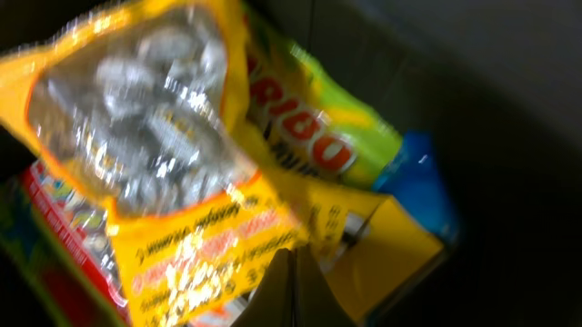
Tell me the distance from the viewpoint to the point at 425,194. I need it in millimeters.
114 mm.

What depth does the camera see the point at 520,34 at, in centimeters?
11.2 cm.

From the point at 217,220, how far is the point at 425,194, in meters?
0.079 m.

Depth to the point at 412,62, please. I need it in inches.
3.7 in.

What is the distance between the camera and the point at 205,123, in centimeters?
10.8 cm.

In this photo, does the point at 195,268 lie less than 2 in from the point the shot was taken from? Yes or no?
No.

